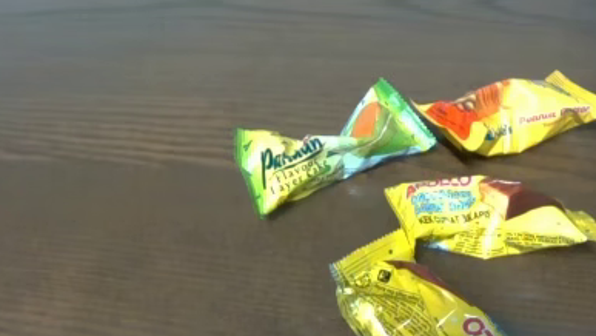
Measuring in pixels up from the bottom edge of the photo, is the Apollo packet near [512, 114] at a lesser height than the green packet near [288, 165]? no
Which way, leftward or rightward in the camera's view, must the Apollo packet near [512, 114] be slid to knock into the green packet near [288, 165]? leftward
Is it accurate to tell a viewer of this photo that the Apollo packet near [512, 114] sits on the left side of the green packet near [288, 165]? no
